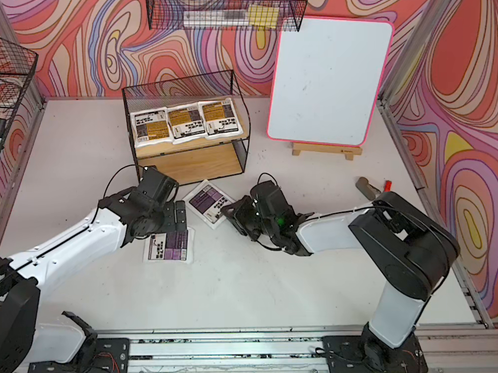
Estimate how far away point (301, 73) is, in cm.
97.2
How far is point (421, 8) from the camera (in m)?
1.026
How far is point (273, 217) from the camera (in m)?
0.748
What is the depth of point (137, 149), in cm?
89.0
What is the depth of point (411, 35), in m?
1.082
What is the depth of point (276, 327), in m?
0.808
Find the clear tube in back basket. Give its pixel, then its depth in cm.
(198, 18), 83.1 cm
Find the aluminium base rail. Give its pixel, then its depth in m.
(130, 372), 0.741 m
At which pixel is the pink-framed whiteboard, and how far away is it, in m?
(326, 88), 0.969 m
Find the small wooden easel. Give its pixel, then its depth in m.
(348, 152), 1.030 m
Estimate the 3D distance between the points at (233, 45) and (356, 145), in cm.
46.3
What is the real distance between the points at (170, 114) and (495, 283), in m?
0.850
